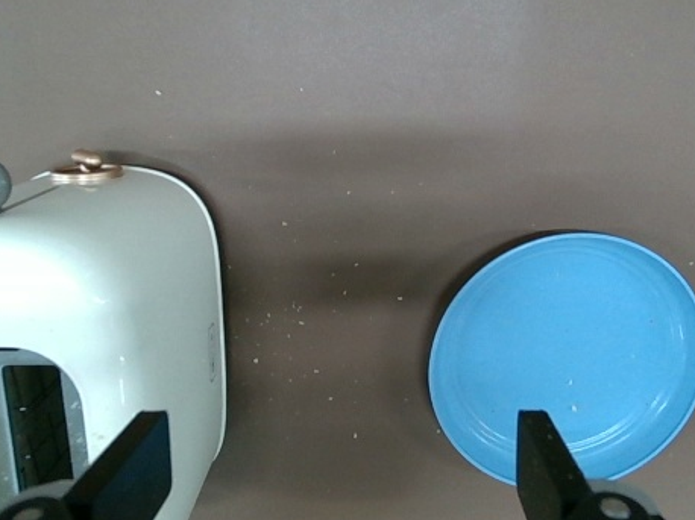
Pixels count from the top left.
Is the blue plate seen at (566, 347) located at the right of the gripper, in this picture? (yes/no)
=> Yes
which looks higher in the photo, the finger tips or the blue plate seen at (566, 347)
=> The blue plate seen at (566, 347) is higher in the photo.
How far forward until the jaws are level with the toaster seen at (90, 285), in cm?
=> Around 8.9 centimetres forward.
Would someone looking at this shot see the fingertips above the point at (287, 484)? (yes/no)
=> Yes.
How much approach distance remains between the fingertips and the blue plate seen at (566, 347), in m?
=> Estimated 0.259 metres.
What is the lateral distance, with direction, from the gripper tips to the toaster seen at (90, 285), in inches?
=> From here, 4.6 inches left.
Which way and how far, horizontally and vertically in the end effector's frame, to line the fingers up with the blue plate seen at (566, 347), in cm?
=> It's 14.4 centimetres right and 6.9 centimetres down.
